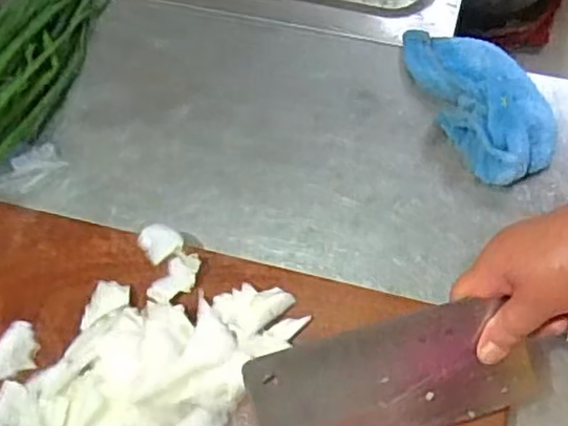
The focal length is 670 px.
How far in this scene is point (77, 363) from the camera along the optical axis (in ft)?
1.73

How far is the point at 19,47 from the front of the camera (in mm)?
671

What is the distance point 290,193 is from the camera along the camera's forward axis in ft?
1.98

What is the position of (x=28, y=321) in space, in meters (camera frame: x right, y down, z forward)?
(-0.192, 0.080, 0.562)

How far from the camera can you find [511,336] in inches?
17.04

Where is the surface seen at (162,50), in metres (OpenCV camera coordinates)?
(-0.121, -0.167, 0.689)

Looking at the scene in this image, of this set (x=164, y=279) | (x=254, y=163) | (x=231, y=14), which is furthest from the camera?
(x=231, y=14)

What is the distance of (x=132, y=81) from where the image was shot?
2.232 feet

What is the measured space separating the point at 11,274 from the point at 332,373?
0.895 ft

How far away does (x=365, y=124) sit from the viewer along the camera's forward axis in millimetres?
637

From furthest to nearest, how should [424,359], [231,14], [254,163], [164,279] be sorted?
[231,14]
[254,163]
[164,279]
[424,359]

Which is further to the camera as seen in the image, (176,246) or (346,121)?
(346,121)

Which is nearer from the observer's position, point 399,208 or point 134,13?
point 399,208

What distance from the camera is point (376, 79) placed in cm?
65.3

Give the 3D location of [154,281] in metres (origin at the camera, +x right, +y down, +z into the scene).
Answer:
(-0.100, 0.052, 0.563)

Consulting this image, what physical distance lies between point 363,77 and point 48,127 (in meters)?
0.30

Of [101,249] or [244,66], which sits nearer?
[101,249]

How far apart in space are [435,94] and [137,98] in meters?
0.29

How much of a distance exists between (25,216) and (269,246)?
203mm

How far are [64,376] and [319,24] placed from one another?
1.321 feet

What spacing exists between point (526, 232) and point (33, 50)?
1.658 feet

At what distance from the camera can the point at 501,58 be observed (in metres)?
0.60

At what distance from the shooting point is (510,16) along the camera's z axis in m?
1.43
